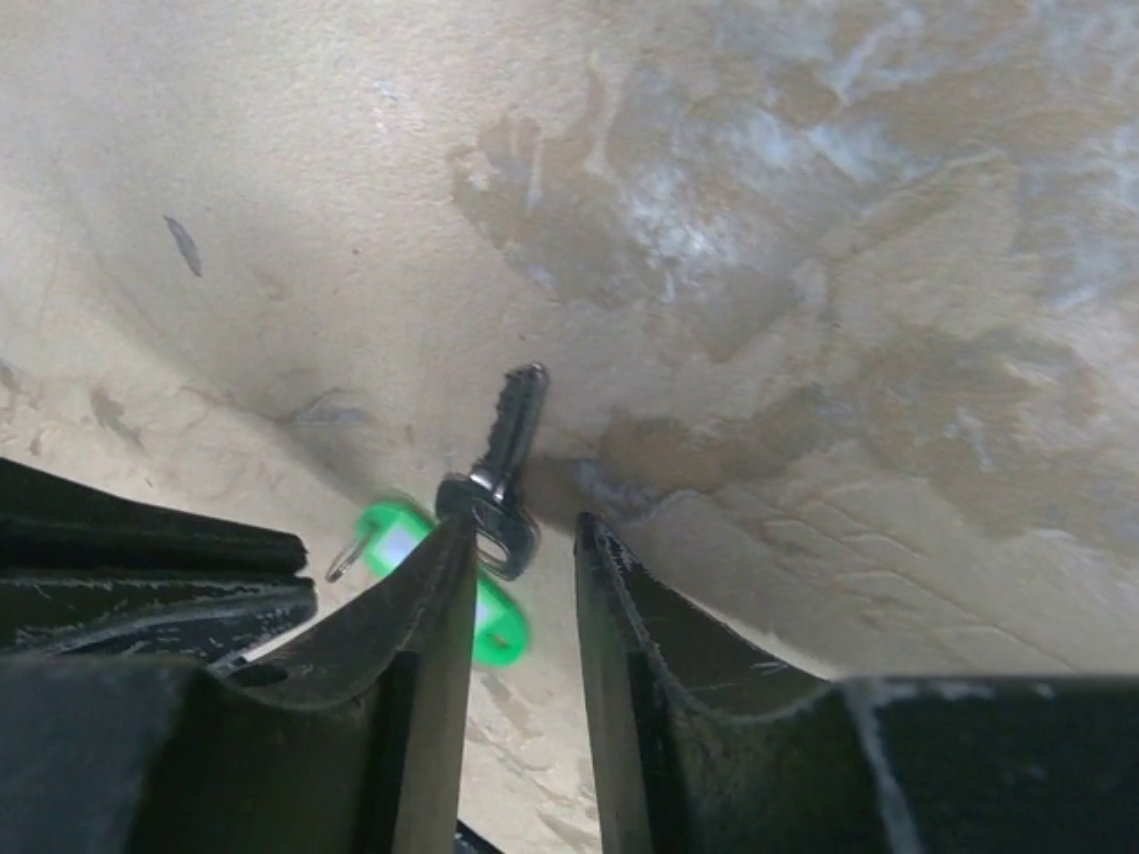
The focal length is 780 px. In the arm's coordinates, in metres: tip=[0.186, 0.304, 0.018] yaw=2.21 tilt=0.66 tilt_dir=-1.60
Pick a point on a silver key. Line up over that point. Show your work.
Silver key: at (479, 493)
Going straight down, the gripper lands at: (552, 542)
Error right in the image ≈ -0.015 m
Error up in the image ≈ 0.009 m
Image right, in the arm's axes = (cos(yaw), sin(yaw)) = (cos(2.21), sin(2.21)) = (-0.597, 0.803)
Image up, in the arm's axes = (-sin(yaw), cos(yaw)) = (-0.803, -0.597)
Move = error right · image right + error up · image up = -0.015 · (-0.597, 0.803) + 0.009 · (-0.803, -0.597) = (0.002, -0.017) m
Target = tip + move = (0.186, 0.304) + (0.002, -0.017) = (0.188, 0.287) m
Length of the move = √(0.002² + (-0.017)²) = 0.017 m
Lined up already (within 0.02 m)? 0.017 < 0.02, so yes
